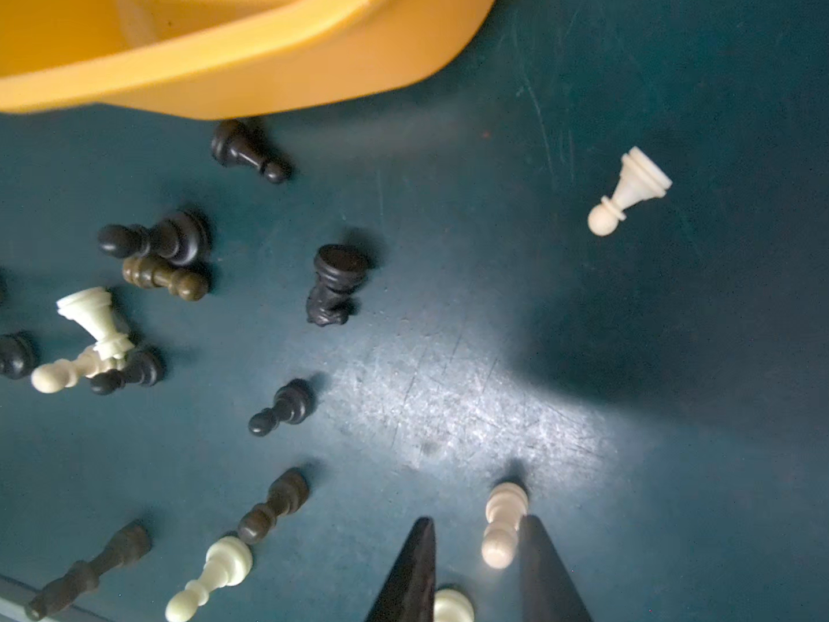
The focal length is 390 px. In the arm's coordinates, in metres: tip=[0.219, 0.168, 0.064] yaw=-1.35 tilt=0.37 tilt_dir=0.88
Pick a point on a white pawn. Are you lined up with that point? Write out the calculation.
White pawn: at (644, 182)
Going straight down, the gripper lands at: (500, 437)
Gap right in the picture ≈ 0.043 m
Gap up in the picture ≈ 0.085 m
Picture right, in the arm's axes = (cos(yaw), sin(yaw)) = (cos(-1.35), sin(-1.35)) = (0.219, -0.976)
Picture up, in the arm's axes = (-sin(yaw), cos(yaw)) = (0.976, 0.219)
Move = gap right × picture right + gap up × picture up = 0.043 × (0.219, -0.976) + 0.085 × (0.976, 0.219) = (0.092, -0.023) m
Target = tip + move = (0.219, 0.168) + (0.092, -0.023) = (0.311, 0.145) m
Distance to move = √(0.092² + (-0.023)²) = 0.095 m
Lined up (within 0.02 m)? 0.095 ≥ 0.02, so no
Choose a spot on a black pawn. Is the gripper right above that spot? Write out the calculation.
Black pawn: at (293, 402)
Going straight down, the gripper lands at: (500, 437)
Gap right in the picture ≈ -0.085 m
Gap up in the picture ≈ 0.009 m
Picture right, in the arm's axes = (cos(yaw), sin(yaw)) = (cos(-1.35), sin(-1.35)) = (0.219, -0.976)
Picture up, in the arm's axes = (-sin(yaw), cos(yaw)) = (0.976, 0.219)
Move = gap right × picture right + gap up × picture up = -0.085 × (0.219, -0.976) + 0.009 × (0.976, 0.219) = (-0.010, 0.085) m
Target = tip + move = (0.219, 0.168) + (-0.010, 0.085) = (0.209, 0.253) m
Distance to move = √((-0.010)² + 0.085²) = 0.086 m
Lined up (within 0.02 m)? 0.086 ≥ 0.02, so no
